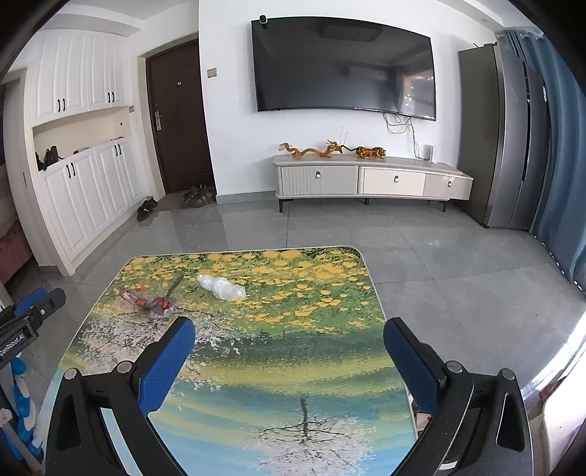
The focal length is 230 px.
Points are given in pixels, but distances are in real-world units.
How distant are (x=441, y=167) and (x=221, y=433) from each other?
2.264 metres

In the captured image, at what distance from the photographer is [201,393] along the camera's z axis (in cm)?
23.4

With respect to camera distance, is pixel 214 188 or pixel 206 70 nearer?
pixel 206 70

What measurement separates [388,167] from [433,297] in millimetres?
1067

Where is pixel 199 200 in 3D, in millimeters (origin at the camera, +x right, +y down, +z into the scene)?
(-863, -534, 2011)

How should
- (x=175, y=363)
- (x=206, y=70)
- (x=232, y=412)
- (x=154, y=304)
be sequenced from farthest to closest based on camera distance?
1. (x=206, y=70)
2. (x=154, y=304)
3. (x=232, y=412)
4. (x=175, y=363)

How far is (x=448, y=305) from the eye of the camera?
2.823 feet

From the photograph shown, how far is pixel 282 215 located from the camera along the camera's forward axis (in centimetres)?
171.7

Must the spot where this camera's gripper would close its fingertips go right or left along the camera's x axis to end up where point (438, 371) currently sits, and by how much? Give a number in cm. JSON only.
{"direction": "right", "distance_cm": 5.2}

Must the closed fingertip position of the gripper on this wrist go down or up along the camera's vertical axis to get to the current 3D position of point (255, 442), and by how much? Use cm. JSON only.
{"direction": "down", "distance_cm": 16.9}

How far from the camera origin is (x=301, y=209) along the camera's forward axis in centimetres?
179.1

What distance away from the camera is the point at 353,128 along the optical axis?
1.617 m

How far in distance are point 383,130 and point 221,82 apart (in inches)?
56.49

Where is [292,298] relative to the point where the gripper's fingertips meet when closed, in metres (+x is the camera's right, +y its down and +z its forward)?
(0.004, 0.035, 0.245)

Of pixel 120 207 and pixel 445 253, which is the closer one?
pixel 445 253

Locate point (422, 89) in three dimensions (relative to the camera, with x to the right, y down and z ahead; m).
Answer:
(1.146, -1.430, 1.285)

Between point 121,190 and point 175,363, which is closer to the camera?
point 175,363

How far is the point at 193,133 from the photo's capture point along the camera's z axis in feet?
7.030

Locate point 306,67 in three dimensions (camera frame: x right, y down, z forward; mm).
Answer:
(134, -1453, 1290)

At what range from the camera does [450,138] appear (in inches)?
61.27

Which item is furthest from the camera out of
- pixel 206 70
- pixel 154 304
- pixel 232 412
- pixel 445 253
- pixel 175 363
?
pixel 206 70

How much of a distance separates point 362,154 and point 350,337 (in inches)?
66.21

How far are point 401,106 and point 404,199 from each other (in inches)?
34.92

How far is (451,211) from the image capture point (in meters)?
1.716

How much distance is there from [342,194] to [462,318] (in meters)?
1.230

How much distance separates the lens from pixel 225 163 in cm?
183.4

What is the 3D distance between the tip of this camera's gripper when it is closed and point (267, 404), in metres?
0.171
